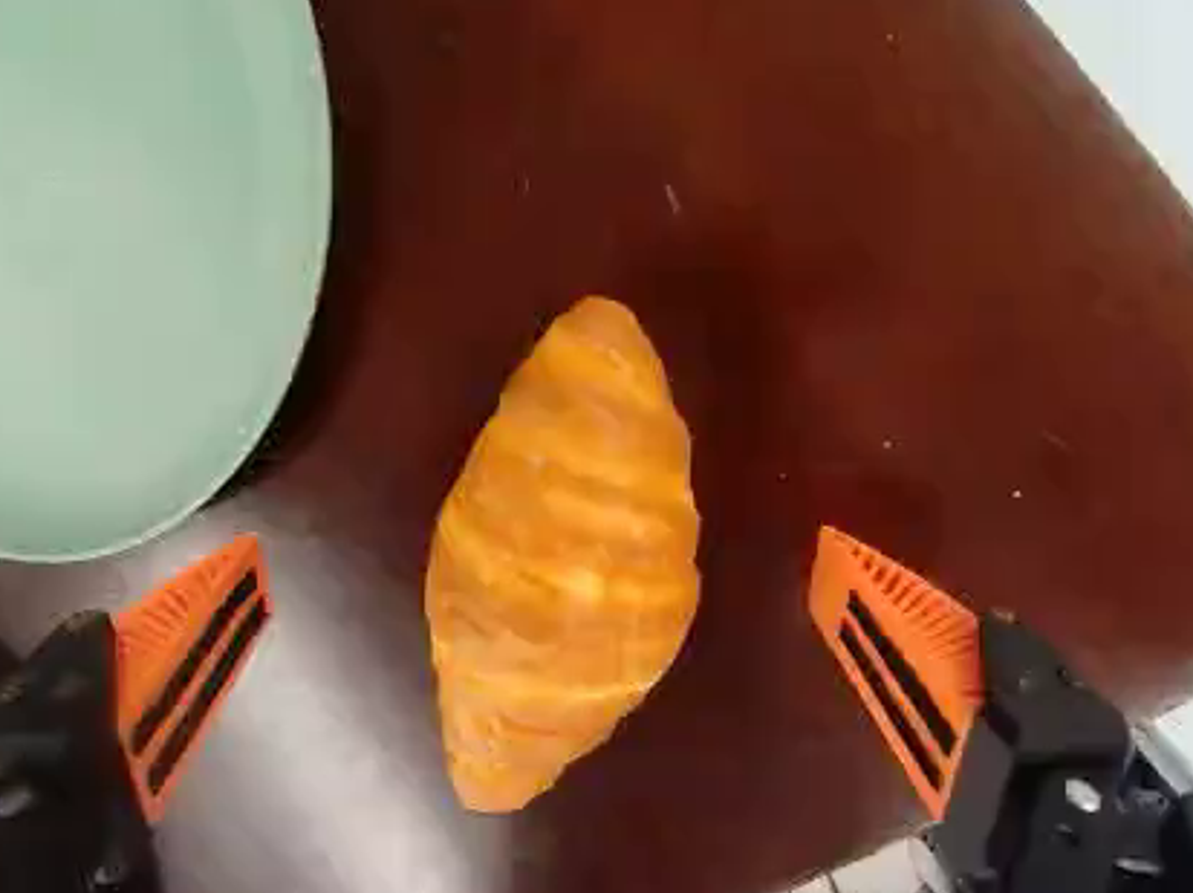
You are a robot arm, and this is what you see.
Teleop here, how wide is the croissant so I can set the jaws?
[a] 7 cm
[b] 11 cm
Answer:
a
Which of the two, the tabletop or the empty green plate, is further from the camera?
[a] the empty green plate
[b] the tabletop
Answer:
a
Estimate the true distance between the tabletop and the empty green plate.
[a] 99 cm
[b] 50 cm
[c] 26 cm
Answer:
c
